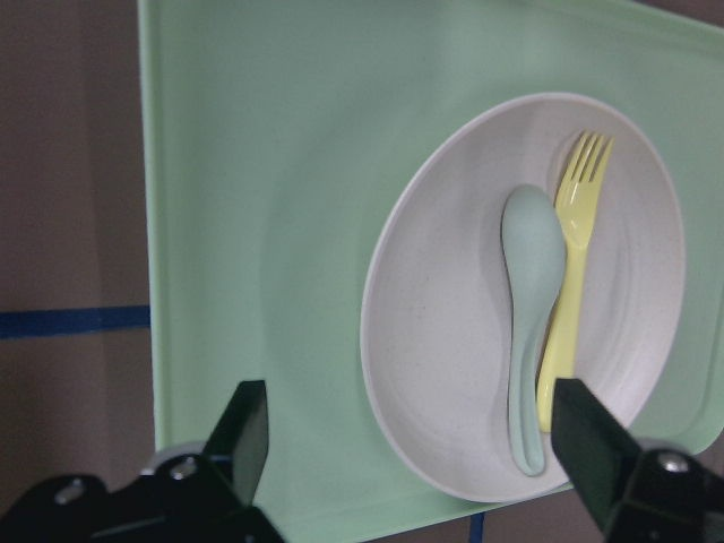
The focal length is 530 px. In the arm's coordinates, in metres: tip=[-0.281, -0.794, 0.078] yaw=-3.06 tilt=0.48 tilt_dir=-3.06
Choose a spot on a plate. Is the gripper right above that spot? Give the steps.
Plate: pixel (436, 300)
Going straight down, the gripper lands at: (317, 327)
Offset right in the picture ~ 0.059 m
Offset up in the picture ~ 0.004 m
Picture right, in the arm's axes = (cos(yaw), sin(yaw)) = (cos(-3.06), sin(-3.06)) = (-0.997, -0.082)
Picture up, in the arm's axes = (-sin(yaw), cos(yaw)) = (0.082, -0.997)
Move = offset right * picture right + offset up * picture up = 0.059 * (-0.997, -0.082) + 0.004 * (0.082, -0.997) = (-0.058, -0.009) m
New position = tip + move = (-0.281, -0.794) + (-0.058, -0.009) = (-0.339, -0.803) m
Distance to move = sqrt((-0.058)**2 + (-0.009)**2) = 0.059 m
Lined up (within 0.02 m)? 0.059 >= 0.02, so no
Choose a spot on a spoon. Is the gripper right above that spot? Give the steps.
Spoon: pixel (534, 248)
Going straight down, the gripper lands at: (317, 327)
Offset right in the picture ~ 0.104 m
Offset up in the picture ~ 0.028 m
Picture right, in the arm's axes = (cos(yaw), sin(yaw)) = (cos(-3.06), sin(-3.06)) = (-0.997, -0.082)
Picture up, in the arm's axes = (-sin(yaw), cos(yaw)) = (0.082, -0.997)
Move = offset right * picture right + offset up * picture up = 0.104 * (-0.997, -0.082) + 0.028 * (0.082, -0.997) = (-0.101, -0.036) m
New position = tip + move = (-0.281, -0.794) + (-0.101, -0.036) = (-0.382, -0.830) m
Distance to move = sqrt((-0.101)**2 + (-0.036)**2) = 0.107 m
Lined up (within 0.02 m)? 0.107 >= 0.02, so no
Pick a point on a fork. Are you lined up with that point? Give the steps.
Fork: pixel (577, 198)
Going straight down, the gripper lands at: (317, 327)
Offset right in the picture ~ 0.138 m
Offset up in the picture ~ 0.049 m
Picture right, in the arm's axes = (cos(yaw), sin(yaw)) = (cos(-3.06), sin(-3.06)) = (-0.997, -0.082)
Picture up, in the arm's axes = (-sin(yaw), cos(yaw)) = (0.082, -0.997)
Move = offset right * picture right + offset up * picture up = 0.138 * (-0.997, -0.082) + 0.049 * (0.082, -0.997) = (-0.134, -0.060) m
New position = tip + move = (-0.281, -0.794) + (-0.134, -0.060) = (-0.415, -0.854) m
Distance to move = sqrt((-0.134)**2 + (-0.060)**2) = 0.147 m
Lined up (within 0.02 m)? 0.147 >= 0.02, so no
